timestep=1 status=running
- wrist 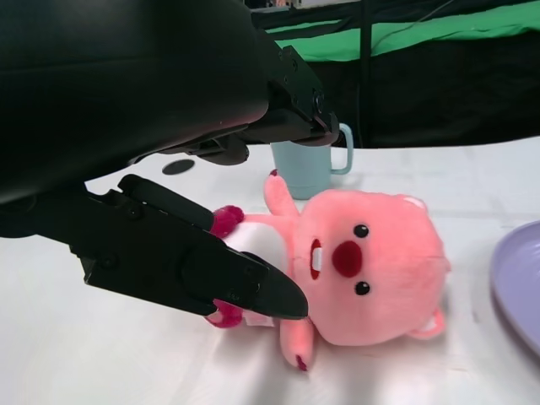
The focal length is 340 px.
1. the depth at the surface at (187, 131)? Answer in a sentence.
Looking through the camera, the surface at (187, 131) is about 7.5 centimetres away.
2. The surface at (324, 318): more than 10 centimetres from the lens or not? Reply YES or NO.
YES
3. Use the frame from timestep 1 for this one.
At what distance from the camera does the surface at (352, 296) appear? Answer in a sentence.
Looking through the camera, the surface at (352, 296) is about 21.5 centimetres away.
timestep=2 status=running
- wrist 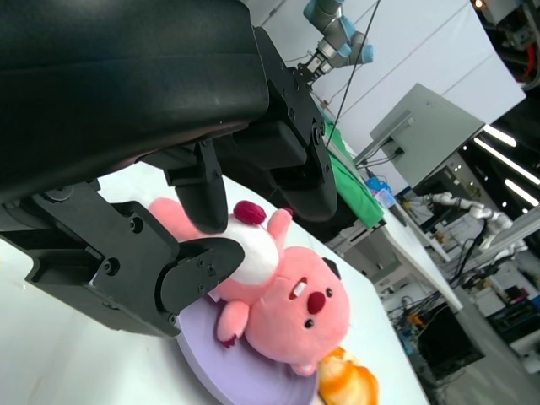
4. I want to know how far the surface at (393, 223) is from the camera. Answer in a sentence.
By my estimate, the surface at (393, 223) is 134.7 centimetres from the camera.
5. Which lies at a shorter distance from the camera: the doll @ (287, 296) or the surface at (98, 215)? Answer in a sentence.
From the camera's viewpoint, the closer of the doll @ (287, 296) and the surface at (98, 215) is the surface at (98, 215).
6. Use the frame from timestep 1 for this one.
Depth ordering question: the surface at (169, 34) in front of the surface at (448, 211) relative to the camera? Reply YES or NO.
YES
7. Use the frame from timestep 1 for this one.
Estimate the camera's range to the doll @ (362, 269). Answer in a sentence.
The camera sees the doll @ (362, 269) at a depth of 21.4 centimetres.
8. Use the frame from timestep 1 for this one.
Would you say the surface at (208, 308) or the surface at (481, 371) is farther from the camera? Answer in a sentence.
Comparing how far the surface at (208, 308) and the surface at (481, 371) are from the camera, the farther is the surface at (481, 371).
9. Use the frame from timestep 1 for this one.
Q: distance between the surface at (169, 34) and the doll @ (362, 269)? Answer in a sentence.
The vector from the surface at (169, 34) to the doll @ (362, 269) has a length of 18.4 centimetres.
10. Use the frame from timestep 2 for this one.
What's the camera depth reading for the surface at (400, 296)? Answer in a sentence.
The range from the camera to the surface at (400, 296) is 261.5 centimetres.
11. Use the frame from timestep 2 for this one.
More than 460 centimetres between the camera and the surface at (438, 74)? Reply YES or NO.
NO
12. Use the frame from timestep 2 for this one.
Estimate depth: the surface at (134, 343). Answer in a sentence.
By my estimate, the surface at (134, 343) is 26.2 centimetres from the camera.
